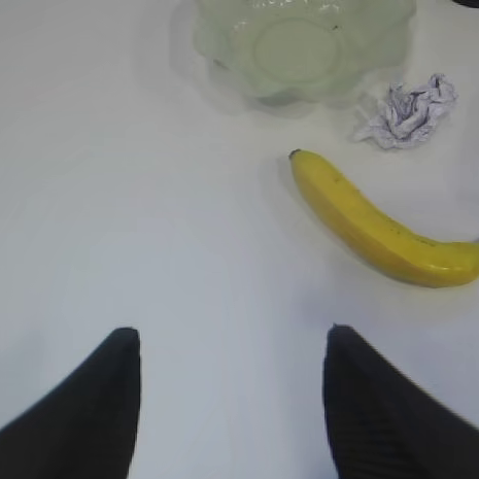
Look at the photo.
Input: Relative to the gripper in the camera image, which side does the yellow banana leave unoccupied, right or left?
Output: Left
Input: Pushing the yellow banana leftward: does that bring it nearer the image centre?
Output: Yes
